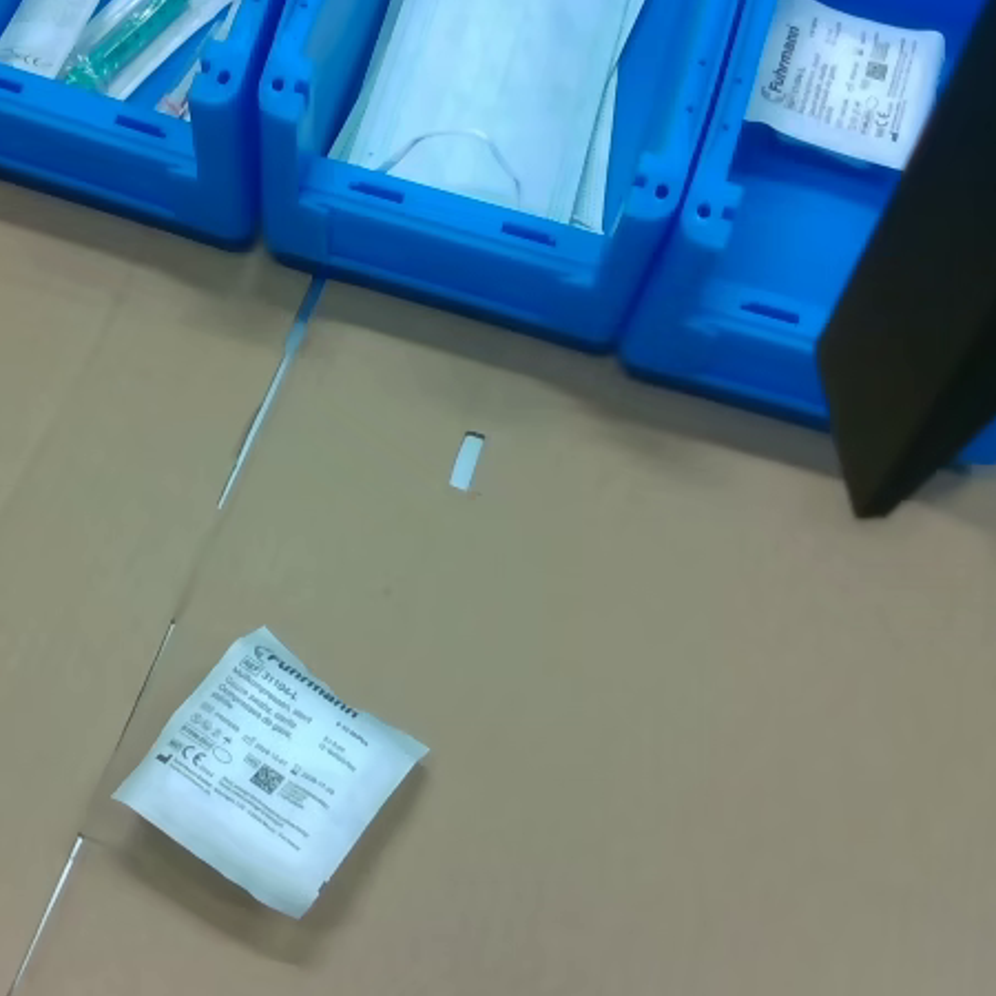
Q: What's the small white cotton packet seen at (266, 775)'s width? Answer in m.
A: approximately 0.068 m
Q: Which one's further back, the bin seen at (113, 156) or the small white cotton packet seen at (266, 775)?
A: the bin
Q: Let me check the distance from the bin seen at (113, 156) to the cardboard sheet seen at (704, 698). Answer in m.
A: approximately 0.301 m
